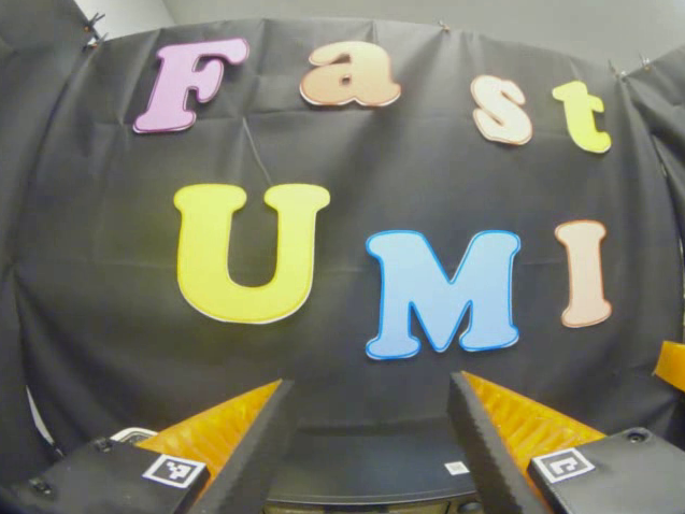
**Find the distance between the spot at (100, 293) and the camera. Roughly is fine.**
Around 27 inches

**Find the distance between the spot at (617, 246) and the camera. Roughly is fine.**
Around 30 inches

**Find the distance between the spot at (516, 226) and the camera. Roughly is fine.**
Around 30 inches

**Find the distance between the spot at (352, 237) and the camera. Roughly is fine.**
Around 29 inches

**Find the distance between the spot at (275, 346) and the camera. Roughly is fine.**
Around 28 inches

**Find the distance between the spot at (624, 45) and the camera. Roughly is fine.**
Around 50 inches

